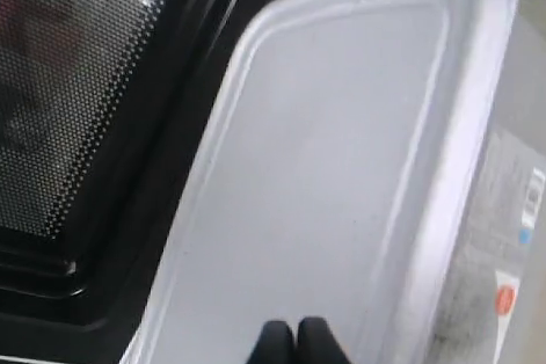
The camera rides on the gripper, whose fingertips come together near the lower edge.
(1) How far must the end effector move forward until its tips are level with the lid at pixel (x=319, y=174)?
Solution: Roughly 70 millimetres
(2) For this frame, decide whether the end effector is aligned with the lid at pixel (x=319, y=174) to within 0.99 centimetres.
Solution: No
